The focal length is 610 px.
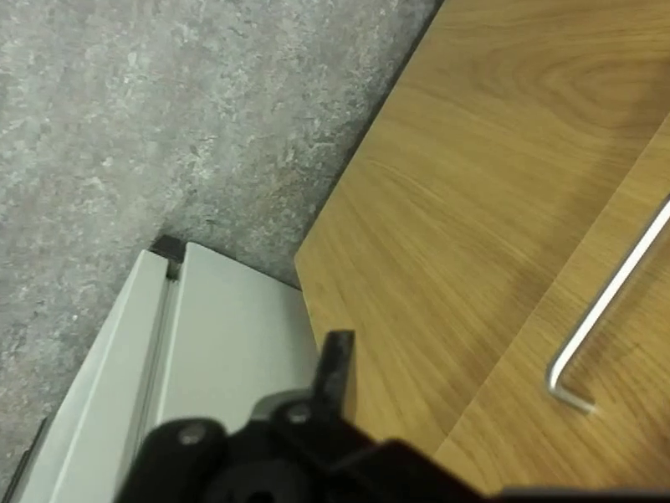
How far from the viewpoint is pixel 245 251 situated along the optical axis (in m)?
1.002

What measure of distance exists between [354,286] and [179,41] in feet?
1.582

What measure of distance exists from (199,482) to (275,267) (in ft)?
3.024

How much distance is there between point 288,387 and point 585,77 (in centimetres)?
45.9

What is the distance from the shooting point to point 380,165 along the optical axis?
0.740 metres

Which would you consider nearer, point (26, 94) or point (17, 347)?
point (26, 94)

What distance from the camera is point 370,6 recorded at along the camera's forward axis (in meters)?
0.917

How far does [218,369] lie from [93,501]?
24.1cm

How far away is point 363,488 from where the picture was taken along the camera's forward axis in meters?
0.088

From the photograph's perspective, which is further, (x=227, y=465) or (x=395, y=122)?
(x=395, y=122)

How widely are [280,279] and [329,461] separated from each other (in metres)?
0.933

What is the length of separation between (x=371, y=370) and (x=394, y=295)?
7.0cm

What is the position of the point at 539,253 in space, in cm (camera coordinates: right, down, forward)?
(12.7, 0.1, 37.0)

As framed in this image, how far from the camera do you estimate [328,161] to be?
97.5 centimetres

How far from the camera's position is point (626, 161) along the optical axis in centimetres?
33.3

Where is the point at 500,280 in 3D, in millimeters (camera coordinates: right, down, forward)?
(109, 19, 396)

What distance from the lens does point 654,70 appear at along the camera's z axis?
0.346 m

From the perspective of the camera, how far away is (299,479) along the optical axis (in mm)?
109

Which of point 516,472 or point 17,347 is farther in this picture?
point 17,347

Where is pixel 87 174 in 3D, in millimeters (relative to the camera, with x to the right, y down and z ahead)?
(-357, -111, 942)

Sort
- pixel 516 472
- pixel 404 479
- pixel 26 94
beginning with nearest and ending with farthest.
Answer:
pixel 404 479, pixel 516 472, pixel 26 94

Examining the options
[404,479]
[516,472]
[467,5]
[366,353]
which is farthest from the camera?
[467,5]

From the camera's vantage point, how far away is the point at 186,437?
0.108m
